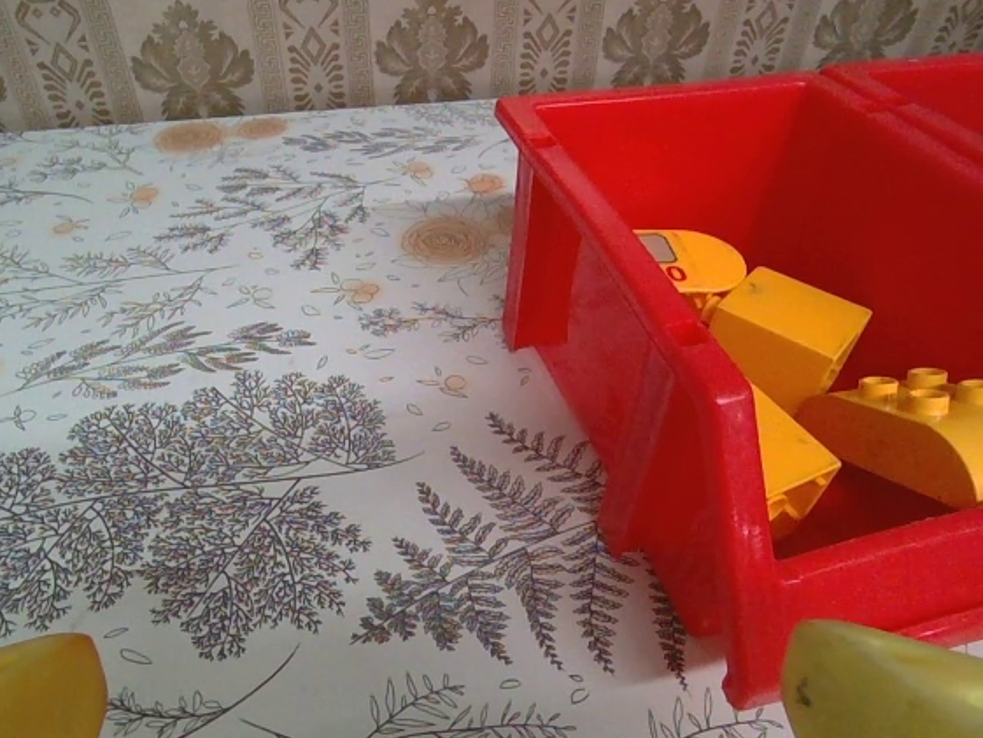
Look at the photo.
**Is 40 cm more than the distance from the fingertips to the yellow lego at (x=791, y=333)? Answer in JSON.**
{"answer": true}

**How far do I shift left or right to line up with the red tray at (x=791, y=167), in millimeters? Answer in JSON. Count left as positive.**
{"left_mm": -129}

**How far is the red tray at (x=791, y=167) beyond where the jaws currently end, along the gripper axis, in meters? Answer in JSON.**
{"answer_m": 0.190}

